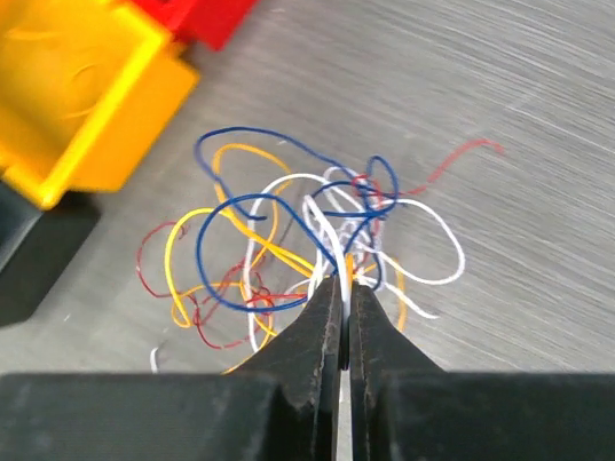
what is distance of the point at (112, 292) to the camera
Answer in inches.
14.7 in
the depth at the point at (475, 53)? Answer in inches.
12.6 in
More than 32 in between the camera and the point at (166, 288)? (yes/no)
no
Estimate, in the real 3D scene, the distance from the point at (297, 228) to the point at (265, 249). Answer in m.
0.027 m
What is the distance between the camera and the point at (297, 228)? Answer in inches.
13.6 in
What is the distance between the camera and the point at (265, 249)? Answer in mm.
351 mm
